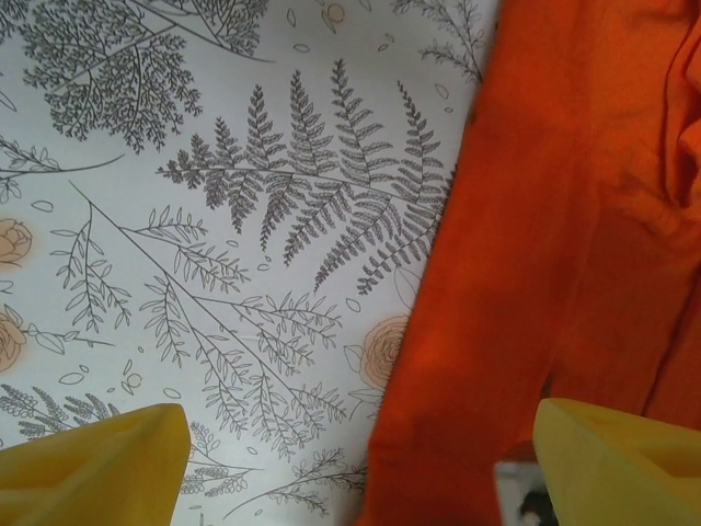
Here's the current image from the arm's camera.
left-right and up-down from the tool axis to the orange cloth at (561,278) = right by 109mm and down by 35mm
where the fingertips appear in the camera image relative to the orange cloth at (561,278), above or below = below
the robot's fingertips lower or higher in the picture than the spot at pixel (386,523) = higher
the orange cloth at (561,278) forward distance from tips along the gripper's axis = 133mm
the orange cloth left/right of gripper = right
